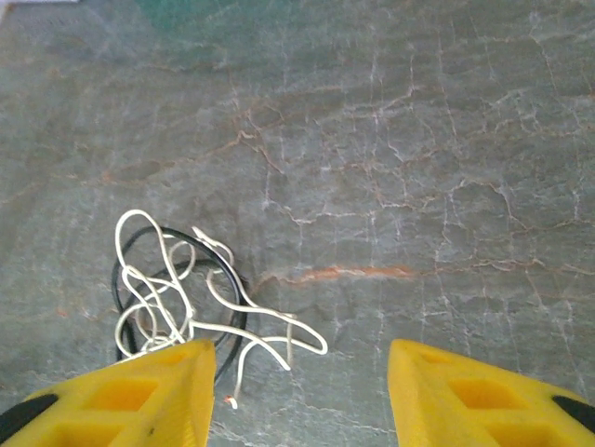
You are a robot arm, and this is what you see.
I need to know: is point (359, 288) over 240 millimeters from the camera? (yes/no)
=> no
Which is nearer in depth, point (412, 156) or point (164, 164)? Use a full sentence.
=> Of point (412, 156) and point (164, 164), the lower depth value goes to point (412, 156).
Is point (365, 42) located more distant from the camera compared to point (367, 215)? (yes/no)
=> yes
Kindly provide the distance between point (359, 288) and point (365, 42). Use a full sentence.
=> The straight-line distance between point (359, 288) and point (365, 42) is 142 millimeters.
